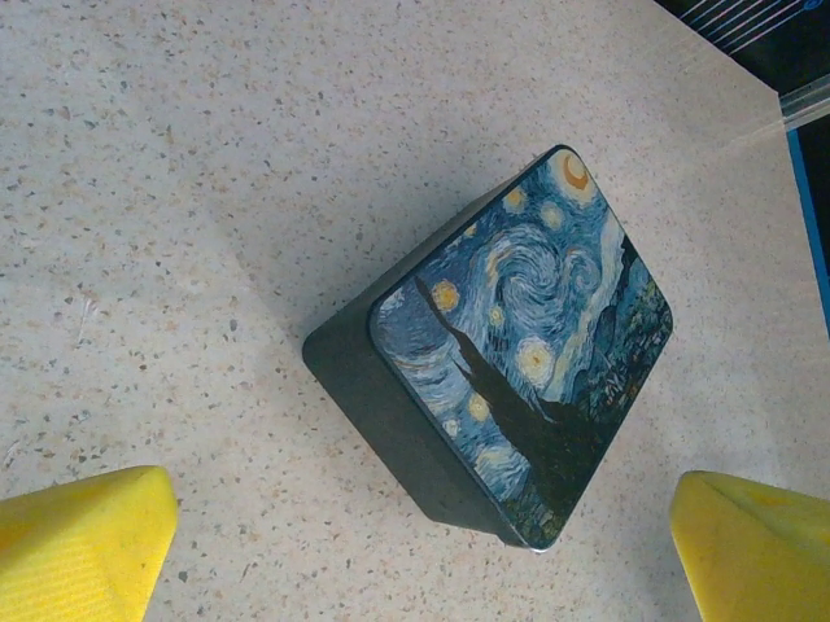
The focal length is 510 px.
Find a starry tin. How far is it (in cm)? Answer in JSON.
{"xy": [488, 366], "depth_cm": 21.2}
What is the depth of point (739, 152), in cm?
58.8
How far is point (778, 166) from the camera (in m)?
0.647
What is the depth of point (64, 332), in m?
0.197
